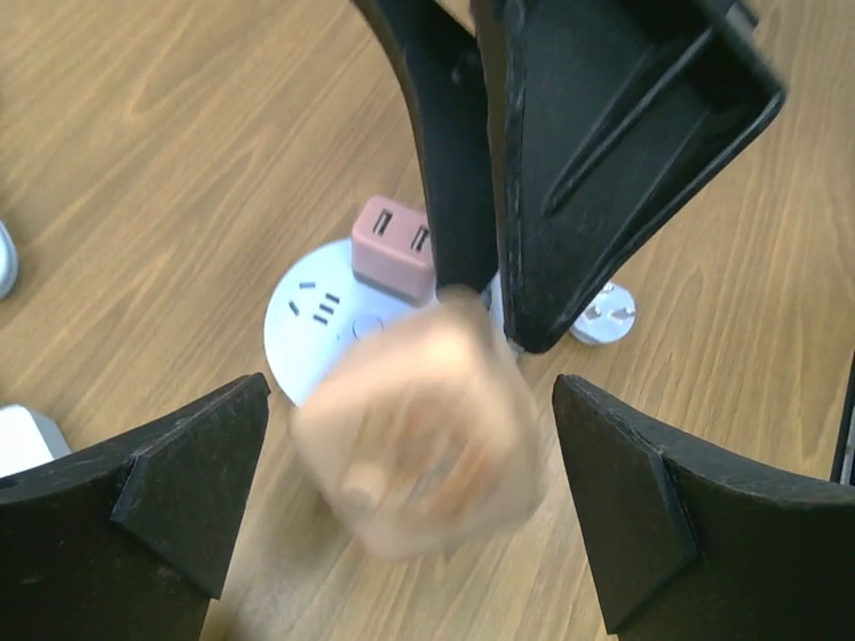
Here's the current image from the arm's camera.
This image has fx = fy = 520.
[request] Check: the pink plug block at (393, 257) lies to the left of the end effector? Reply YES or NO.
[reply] YES
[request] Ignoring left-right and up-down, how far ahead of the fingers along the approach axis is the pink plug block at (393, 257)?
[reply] about 3.3in
